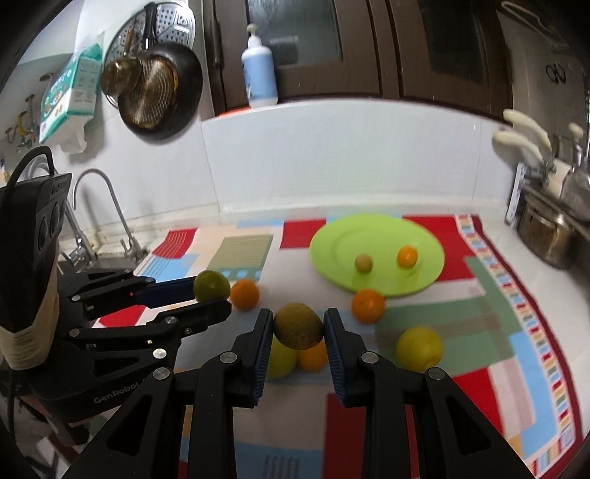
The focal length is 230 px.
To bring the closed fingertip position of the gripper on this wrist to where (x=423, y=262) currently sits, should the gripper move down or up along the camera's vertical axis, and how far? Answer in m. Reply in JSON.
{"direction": "up", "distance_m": 0.023}

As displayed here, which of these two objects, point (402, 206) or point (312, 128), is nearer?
point (312, 128)

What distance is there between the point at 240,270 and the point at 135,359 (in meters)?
0.29

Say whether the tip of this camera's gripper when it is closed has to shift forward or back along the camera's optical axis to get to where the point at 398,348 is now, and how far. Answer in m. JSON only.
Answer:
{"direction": "forward", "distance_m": 0.061}

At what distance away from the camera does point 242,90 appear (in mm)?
382

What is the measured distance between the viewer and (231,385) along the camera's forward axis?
0.213ft

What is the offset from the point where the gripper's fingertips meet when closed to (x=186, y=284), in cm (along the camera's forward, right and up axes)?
(2.4, -8.5, 1.3)

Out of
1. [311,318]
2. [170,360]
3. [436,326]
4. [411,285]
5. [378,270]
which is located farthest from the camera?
[378,270]

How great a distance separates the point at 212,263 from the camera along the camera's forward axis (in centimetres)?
38.8

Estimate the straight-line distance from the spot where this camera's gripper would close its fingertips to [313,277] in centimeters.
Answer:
20.5

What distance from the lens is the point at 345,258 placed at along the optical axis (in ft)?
1.16

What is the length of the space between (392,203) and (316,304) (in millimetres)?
273

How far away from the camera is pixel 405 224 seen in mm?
393

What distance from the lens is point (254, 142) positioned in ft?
1.29

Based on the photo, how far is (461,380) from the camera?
0.537ft

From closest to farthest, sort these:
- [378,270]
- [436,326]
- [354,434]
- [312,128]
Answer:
[354,434] → [436,326] → [378,270] → [312,128]

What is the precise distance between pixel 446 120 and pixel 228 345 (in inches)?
20.95

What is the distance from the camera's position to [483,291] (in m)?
0.25

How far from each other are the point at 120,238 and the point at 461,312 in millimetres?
820

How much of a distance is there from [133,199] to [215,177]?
10.53 inches

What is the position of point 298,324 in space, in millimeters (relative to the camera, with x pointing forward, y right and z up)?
(107, 0, -35)

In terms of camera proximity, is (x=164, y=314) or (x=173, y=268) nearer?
(x=164, y=314)

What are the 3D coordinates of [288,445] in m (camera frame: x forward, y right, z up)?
(0.146, -0.008, -0.169)

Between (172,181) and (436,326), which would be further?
(172,181)

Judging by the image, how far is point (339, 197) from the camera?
44.4 cm

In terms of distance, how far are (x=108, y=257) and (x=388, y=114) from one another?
78.6 centimetres

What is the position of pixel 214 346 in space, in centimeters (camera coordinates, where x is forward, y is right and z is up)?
(24.5, -10.1, -11.2)
